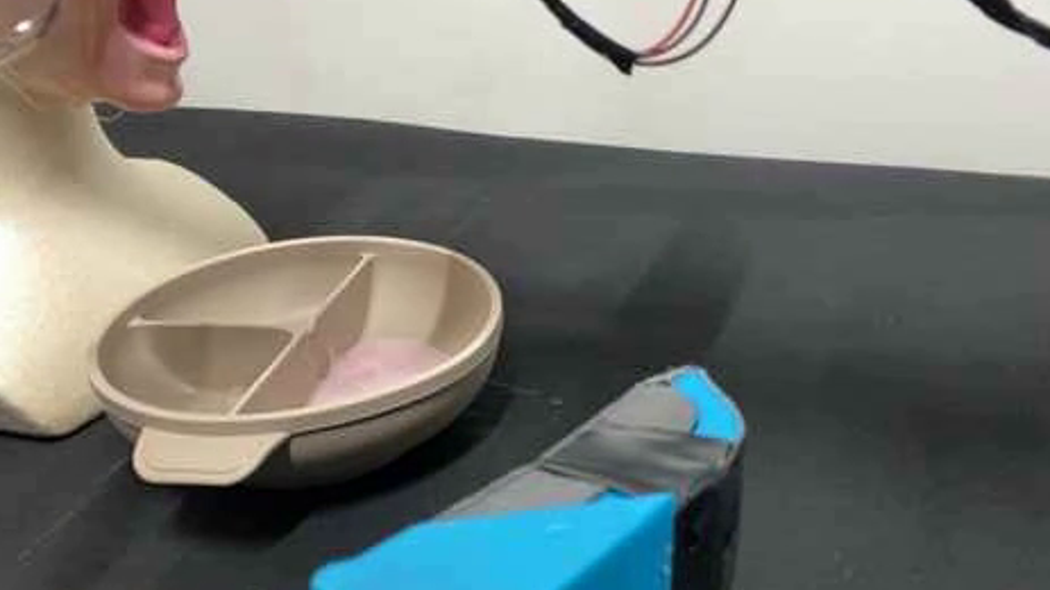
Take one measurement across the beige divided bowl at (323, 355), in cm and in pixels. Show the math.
Actual span ≈ 15.3 cm
Edges: (94, 361), (493, 361)
Apparent span = 493 - 94 = 399 px
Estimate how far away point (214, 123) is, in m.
0.790
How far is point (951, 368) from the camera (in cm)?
43.9
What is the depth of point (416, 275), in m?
0.468
